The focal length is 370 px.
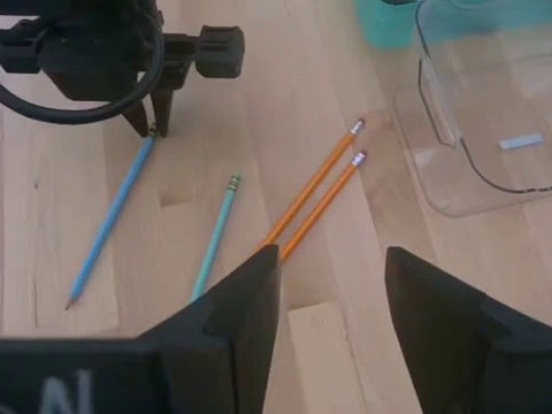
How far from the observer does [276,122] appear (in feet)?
1.21

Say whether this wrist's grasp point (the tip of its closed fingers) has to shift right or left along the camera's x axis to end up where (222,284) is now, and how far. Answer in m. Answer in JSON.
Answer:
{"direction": "left", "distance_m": 0.029}

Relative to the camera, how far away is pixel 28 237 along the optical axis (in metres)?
0.34

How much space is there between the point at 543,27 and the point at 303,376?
442mm

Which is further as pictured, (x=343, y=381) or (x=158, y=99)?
(x=158, y=99)

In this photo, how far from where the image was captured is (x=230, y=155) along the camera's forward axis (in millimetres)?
359

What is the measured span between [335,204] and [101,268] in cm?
21.4

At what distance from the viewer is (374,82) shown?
37.6 centimetres

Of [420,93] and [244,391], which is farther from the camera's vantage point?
[420,93]

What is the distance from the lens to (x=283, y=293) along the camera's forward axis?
31.9 cm

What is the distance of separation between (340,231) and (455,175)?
12.5 centimetres

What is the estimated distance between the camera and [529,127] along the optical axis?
35.5 centimetres

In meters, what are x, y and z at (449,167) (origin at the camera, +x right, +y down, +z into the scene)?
(0.166, -0.038, 0.346)

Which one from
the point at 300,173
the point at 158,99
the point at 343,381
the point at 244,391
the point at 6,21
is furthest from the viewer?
the point at 6,21

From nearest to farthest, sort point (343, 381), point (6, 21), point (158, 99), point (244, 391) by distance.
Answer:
point (244, 391) < point (343, 381) < point (158, 99) < point (6, 21)

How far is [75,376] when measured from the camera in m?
0.04

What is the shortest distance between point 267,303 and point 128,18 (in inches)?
8.93

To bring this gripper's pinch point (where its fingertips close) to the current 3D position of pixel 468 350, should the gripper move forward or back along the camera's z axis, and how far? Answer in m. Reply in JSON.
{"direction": "back", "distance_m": 0.046}

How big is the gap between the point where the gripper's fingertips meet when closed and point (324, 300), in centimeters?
21.8

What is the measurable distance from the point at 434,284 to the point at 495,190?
1.035ft

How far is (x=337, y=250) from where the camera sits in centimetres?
32.8

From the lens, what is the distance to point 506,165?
0.34 metres

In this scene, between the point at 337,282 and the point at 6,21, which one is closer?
the point at 337,282

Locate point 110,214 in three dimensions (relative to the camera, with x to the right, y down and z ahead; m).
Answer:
(-0.148, 0.007, 0.345)

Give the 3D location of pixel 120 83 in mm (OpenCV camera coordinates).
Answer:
(-101, -81, 250)

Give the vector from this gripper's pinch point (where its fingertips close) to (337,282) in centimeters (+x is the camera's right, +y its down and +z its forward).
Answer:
(3.6, 4.7, 21.2)
